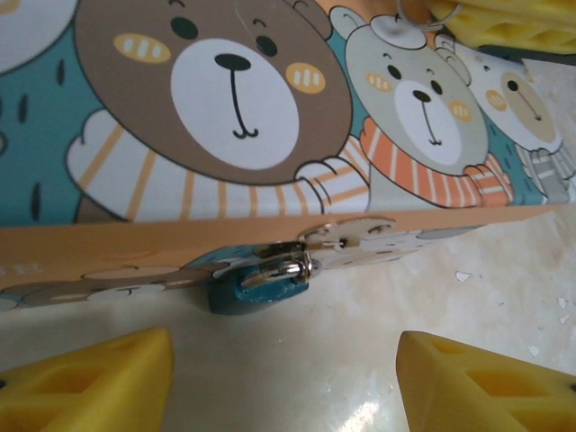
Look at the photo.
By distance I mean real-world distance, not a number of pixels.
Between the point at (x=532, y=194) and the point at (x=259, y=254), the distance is 7.0 cm.
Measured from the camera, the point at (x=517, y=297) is 18.9 cm away.
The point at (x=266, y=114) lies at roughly 6.2 cm from the camera.
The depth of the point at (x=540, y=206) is 9.2 cm.
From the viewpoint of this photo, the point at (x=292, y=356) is 12.4 cm away.
